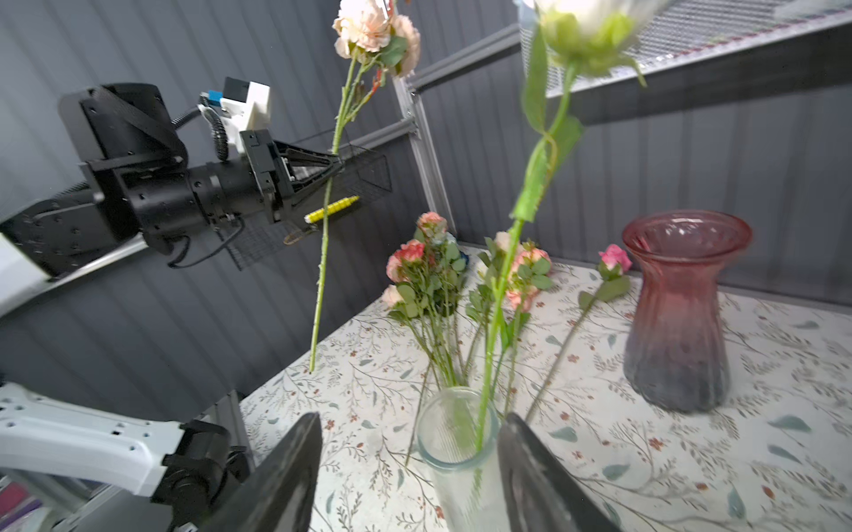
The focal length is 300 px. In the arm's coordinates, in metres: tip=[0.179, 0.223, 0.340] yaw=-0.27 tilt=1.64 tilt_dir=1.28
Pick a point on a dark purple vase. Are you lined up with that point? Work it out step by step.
Dark purple vase: pixel (681, 244)
Going straight down, the gripper lands: below the picture
Gap right in the picture ≈ 0.282 m
Gap up in the picture ≈ 0.242 m
Picture right, in the arm's axes = (cos(yaw), sin(yaw)) = (cos(-0.27), sin(-0.27)) = (0.964, -0.267)
Picture up, in the arm's axes = (-sin(yaw), cos(yaw)) = (0.267, 0.964)
Move = gap right * picture right + gap up * picture up = 0.282 * (0.964, -0.267) + 0.242 * (0.267, 0.964) = (0.336, 0.158) m
Target = tip + move = (0.179, 0.223) + (0.336, 0.158) = (0.515, 0.381) m
Length of the move = sqrt(0.336^2 + 0.158^2) = 0.371 m
Lined up (within 0.02 m)? 0.371 >= 0.02, so no
